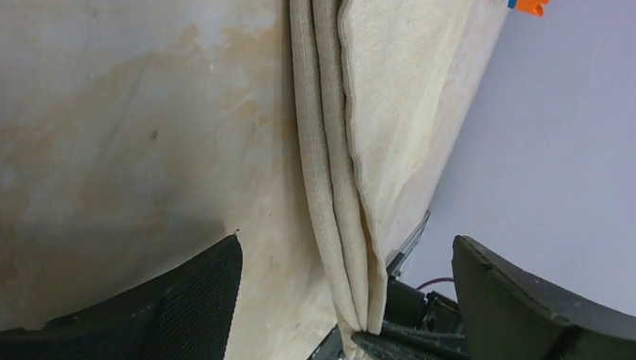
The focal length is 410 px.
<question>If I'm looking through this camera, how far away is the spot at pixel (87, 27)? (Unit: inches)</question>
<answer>about 3.2 in</answer>
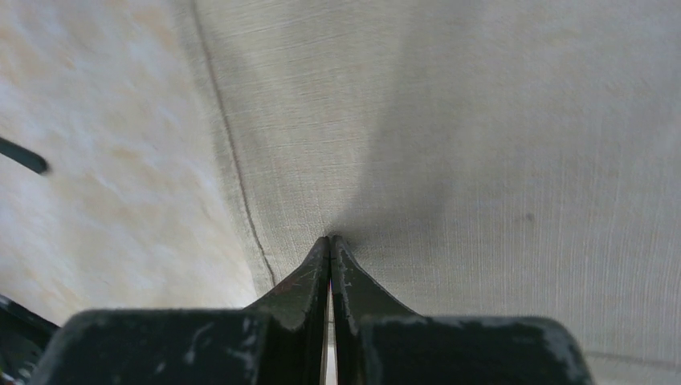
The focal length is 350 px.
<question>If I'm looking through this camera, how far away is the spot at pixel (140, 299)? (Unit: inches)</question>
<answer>about 8.6 in</answer>
